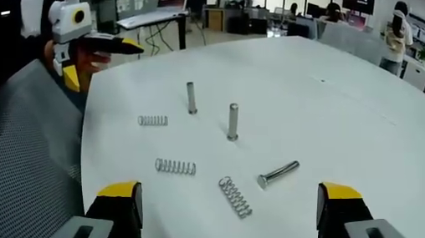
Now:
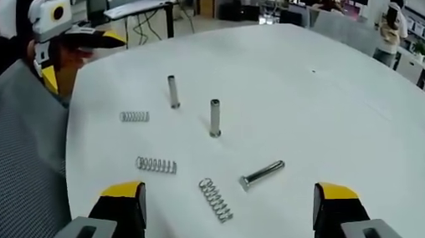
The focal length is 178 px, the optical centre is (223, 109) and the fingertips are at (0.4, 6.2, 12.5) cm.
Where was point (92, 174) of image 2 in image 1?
[108, 176]
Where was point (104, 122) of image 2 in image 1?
[121, 126]
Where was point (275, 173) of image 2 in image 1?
[290, 172]
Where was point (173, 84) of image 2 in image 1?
[192, 91]
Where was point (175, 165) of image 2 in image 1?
[194, 166]
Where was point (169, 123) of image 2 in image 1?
[187, 127]
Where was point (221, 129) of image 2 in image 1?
[238, 133]
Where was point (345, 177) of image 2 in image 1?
[353, 177]
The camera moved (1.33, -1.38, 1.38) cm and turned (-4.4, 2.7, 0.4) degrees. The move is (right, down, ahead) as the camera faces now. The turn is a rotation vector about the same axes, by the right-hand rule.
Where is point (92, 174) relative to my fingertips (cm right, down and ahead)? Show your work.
In image 1: (108, 176)
Lens distortion: too large to triangulate
Depth by eye: about 18.2 cm
Right of the camera: about -18.0 cm
Down from the camera: about 8.9 cm
Offset = (right, down, depth) - fingertips = (-18.0, 8.9, 18.2) - (0.4, 6.2, 12.5) = (-18.4, 2.7, 5.7) cm
If I closed now, would that point be between the fingertips? no
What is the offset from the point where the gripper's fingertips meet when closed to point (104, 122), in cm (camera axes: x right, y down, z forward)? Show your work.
In image 1: (121, 126)
Lens distortion: too large to triangulate
Depth by eye: about 26.5 cm
Right of the camera: about -21.4 cm
Down from the camera: about 2.3 cm
Offset = (right, down, depth) - fingertips = (-21.4, 2.3, 26.5) - (0.4, 6.2, 12.5) = (-21.8, -3.9, 14.0) cm
If I closed now, would that point be between the fingertips? no
